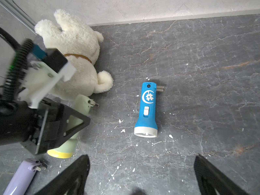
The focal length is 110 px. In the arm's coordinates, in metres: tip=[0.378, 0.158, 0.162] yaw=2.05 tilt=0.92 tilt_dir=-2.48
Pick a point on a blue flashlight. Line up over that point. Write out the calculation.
Blue flashlight: at (147, 109)
Where the gripper would land: (159, 155)
Gap right in the image ~ -0.018 m
Gap up in the image ~ 0.082 m
Image right, in the arm's axes = (cos(yaw), sin(yaw)) = (cos(2.05), sin(2.05)) = (-0.461, 0.887)
Image up, in the arm's axes = (-sin(yaw), cos(yaw)) = (-0.887, -0.461)
Move = gap right * image right + gap up * image up = -0.018 * (-0.461, 0.887) + 0.082 * (-0.887, -0.461) = (-0.064, -0.054) m
Target = tip + move = (0.378, 0.158) + (-0.064, -0.054) = (0.314, 0.104) m
Distance to move = sqrt((-0.064)**2 + (-0.054)**2) = 0.084 m
Lined up to begin with (within 0.02 m)? 0.084 >= 0.02, so no
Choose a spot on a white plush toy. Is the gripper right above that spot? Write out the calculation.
White plush toy: at (77, 50)
Where the gripper would land: (159, 155)
Gap right in the image ~ -0.199 m
Gap up in the image ~ 0.234 m
Image right, in the arm's axes = (cos(yaw), sin(yaw)) = (cos(2.05), sin(2.05)) = (-0.461, 0.887)
Image up, in the arm's axes = (-sin(yaw), cos(yaw)) = (-0.887, -0.461)
Move = gap right * image right + gap up * image up = -0.199 * (-0.461, 0.887) + 0.234 * (-0.887, -0.461) = (-0.116, -0.284) m
Target = tip + move = (0.378, 0.158) + (-0.116, -0.284) = (0.262, -0.126) m
Distance to move = sqrt((-0.116)**2 + (-0.284)**2) = 0.307 m
Lined up (within 0.02 m)? 0.307 >= 0.02, so no
